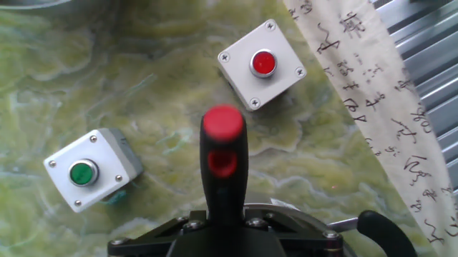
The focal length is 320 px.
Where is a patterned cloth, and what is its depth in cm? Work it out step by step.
Pixel: (372, 93)
Edges: (362, 133), (420, 100)
Apparent size = √((420 - 362)² + (133 - 100)²) = 67 px
Real size ≈ 8.5 cm
Distance from the camera = focal length × real size / apparent size = 320 × 8.5 / 67 = 40.6 cm
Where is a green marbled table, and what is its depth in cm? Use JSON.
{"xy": [164, 85], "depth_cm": 43.0}
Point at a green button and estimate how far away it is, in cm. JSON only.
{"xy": [90, 171], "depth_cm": 34.8}
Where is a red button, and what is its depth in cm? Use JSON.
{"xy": [262, 64], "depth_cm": 34.1}
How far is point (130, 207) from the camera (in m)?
0.434
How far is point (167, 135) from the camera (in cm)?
43.3
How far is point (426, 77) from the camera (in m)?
0.449
